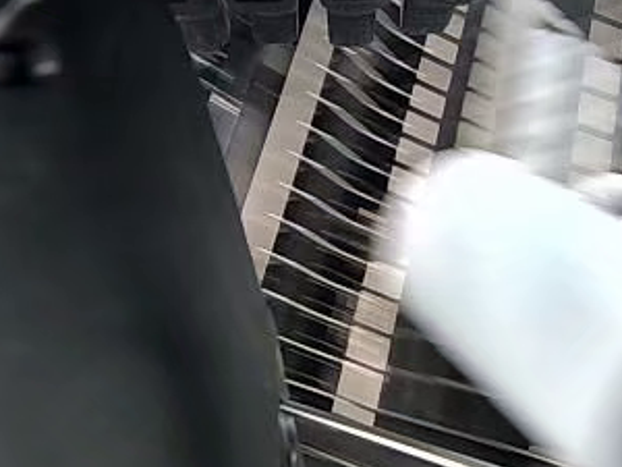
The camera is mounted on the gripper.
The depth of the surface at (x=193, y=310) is 6.5 centimeters.
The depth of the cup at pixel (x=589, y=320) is 20.3 centimeters.
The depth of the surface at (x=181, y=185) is 6.2 centimeters.
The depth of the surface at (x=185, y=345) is 6.5 centimeters.
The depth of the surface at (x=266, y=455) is 7.9 centimeters.
